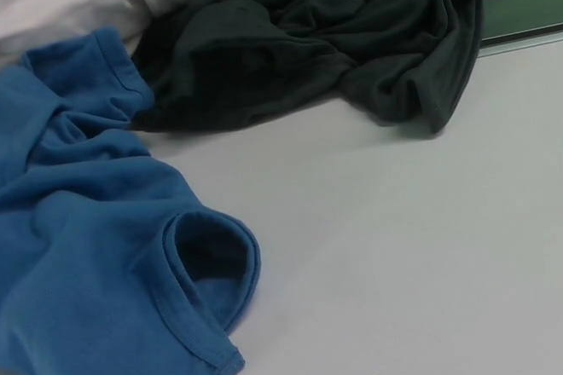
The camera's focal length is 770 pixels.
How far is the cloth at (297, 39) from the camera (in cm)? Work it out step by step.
Real span ~ 23.6 cm
Edge pixels: (142, 39), (479, 41)
Span in the image = sqrt((479 - 142)**2 + (41 - 39)**2) = 337 px
Distance from the camera = focal length * real span / span in the image = 770 * 23.6 / 337 = 53.9 cm
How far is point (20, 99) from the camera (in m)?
0.463
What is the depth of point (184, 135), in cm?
53.6
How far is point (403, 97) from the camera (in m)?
0.491
